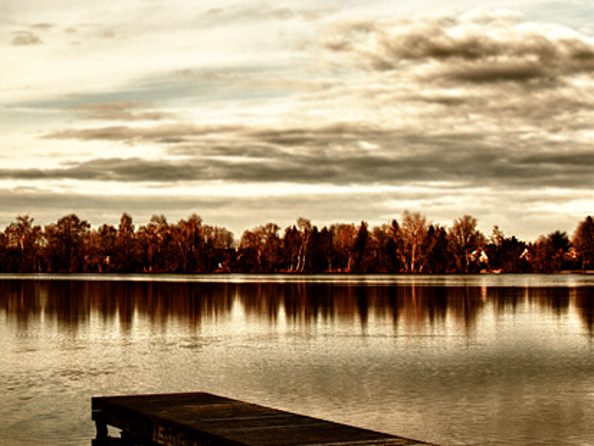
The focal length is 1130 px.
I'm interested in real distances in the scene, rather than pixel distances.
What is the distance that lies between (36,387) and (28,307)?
119 ft

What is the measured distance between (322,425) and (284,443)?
166cm

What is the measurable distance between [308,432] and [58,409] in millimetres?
7944

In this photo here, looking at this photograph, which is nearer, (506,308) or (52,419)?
(52,419)

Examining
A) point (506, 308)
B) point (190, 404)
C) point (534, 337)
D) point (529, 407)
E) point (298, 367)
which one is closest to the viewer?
point (190, 404)

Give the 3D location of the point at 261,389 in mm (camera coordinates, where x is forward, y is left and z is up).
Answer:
(25279, 824, -3662)

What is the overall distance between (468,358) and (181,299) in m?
41.0

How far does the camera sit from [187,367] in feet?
98.9

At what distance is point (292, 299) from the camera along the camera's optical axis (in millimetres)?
71505

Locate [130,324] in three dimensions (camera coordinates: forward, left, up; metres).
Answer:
(46.84, 6.95, -4.24)

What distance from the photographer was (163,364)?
30.9m

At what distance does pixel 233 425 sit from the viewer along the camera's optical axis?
54.2 feet

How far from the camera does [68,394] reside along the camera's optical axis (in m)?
24.0

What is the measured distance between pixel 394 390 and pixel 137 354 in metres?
10.9

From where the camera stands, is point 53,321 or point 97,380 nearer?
point 97,380

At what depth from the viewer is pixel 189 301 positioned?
6989 centimetres

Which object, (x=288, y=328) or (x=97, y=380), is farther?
(x=288, y=328)

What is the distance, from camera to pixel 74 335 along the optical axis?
132ft

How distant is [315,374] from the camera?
2821cm

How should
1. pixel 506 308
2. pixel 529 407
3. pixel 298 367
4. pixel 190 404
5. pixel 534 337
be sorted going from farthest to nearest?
pixel 506 308
pixel 534 337
pixel 298 367
pixel 529 407
pixel 190 404

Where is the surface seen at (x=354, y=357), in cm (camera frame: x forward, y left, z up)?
(3284, -158, -381)

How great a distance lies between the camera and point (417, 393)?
24844mm

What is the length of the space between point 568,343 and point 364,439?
25.6 meters
